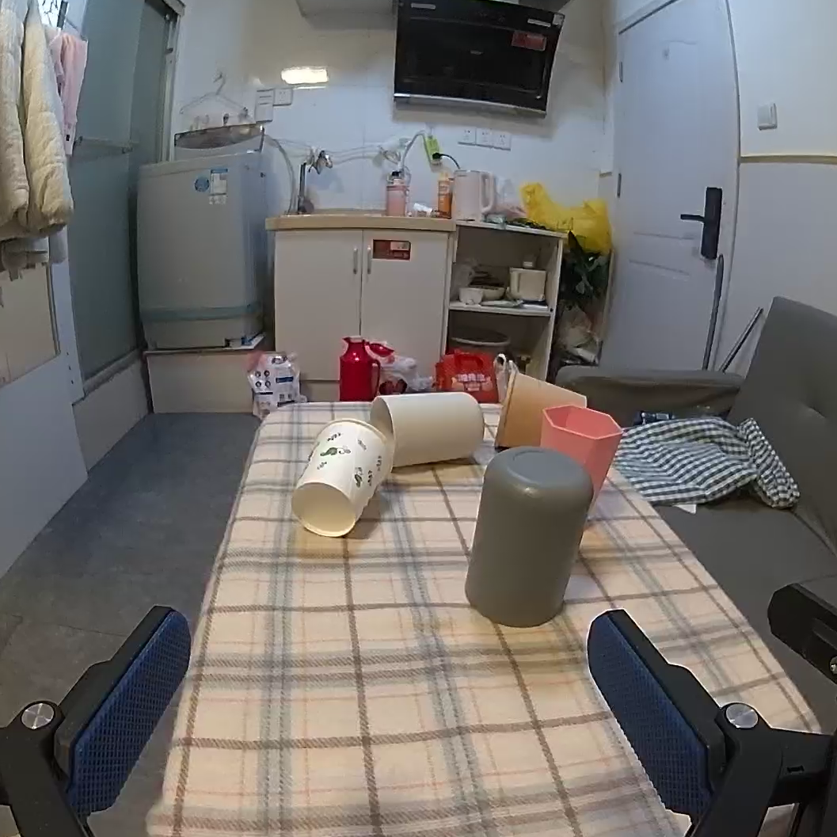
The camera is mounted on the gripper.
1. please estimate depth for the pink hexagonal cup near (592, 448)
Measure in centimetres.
35.0 centimeters
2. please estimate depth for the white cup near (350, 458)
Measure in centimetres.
37.8 centimeters
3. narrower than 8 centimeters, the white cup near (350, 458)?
yes
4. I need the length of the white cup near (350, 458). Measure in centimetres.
10.0 centimeters
